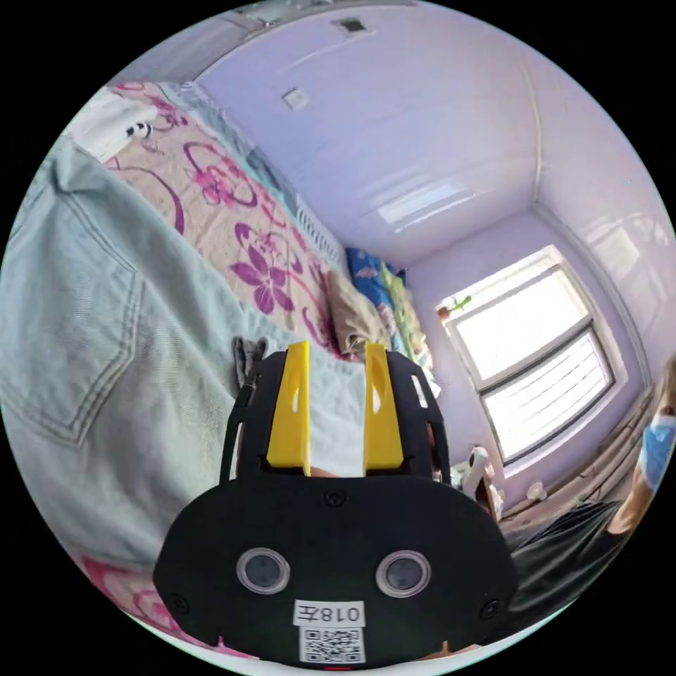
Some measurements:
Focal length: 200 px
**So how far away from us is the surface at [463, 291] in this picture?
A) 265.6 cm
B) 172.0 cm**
B) 172.0 cm

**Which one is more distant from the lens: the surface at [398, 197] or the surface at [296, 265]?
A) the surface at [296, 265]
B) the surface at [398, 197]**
B) the surface at [398, 197]

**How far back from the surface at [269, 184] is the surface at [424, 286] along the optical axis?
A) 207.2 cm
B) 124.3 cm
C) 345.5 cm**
B) 124.3 cm

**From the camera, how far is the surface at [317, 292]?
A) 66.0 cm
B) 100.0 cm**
A) 66.0 cm

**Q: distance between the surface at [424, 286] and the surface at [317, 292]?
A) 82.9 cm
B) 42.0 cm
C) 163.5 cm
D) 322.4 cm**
C) 163.5 cm

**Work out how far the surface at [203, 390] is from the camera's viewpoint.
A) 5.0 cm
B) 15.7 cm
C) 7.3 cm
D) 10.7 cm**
B) 15.7 cm

